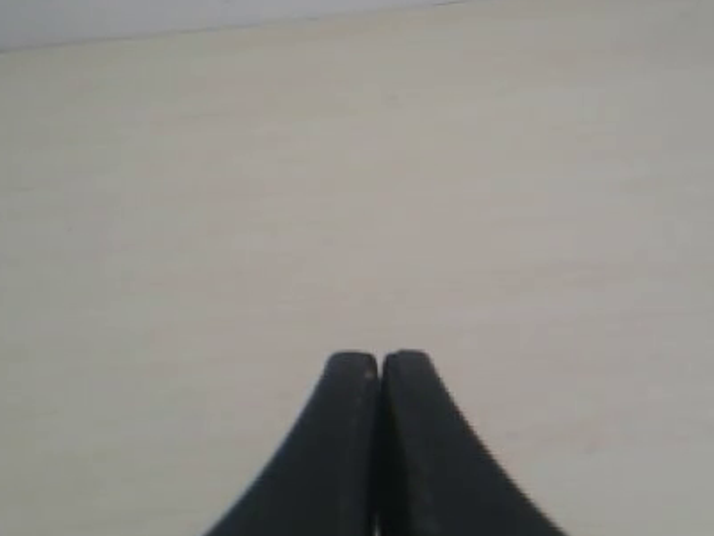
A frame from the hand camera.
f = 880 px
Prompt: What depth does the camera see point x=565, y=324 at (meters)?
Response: 0.389

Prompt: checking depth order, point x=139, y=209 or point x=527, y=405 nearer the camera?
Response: point x=527, y=405

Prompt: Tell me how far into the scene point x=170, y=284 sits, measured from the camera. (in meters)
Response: 0.431

